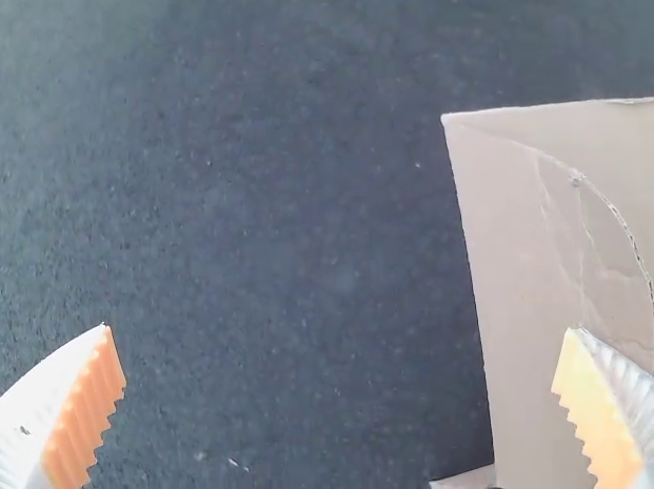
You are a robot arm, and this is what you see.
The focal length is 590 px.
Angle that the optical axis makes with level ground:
68 deg
